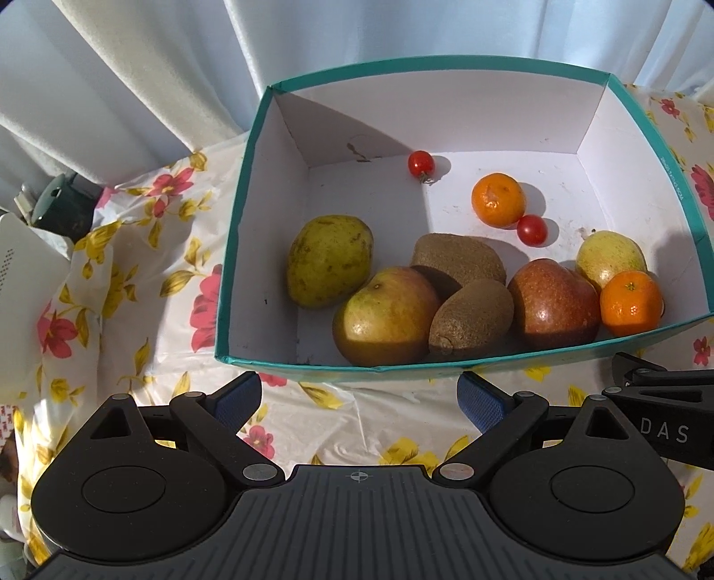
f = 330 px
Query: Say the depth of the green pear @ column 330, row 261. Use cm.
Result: Roughly 21.4 centimetres from the viewpoint.
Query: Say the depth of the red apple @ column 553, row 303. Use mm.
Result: About 172 millimetres from the camera.
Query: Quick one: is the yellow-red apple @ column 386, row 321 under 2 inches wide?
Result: No
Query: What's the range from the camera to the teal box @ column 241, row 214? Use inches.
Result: Estimated at 7.2 inches.
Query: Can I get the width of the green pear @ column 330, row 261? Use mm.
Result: 58 millimetres wide.
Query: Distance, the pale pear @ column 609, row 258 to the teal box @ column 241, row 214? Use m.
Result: Close to 0.243 metres.
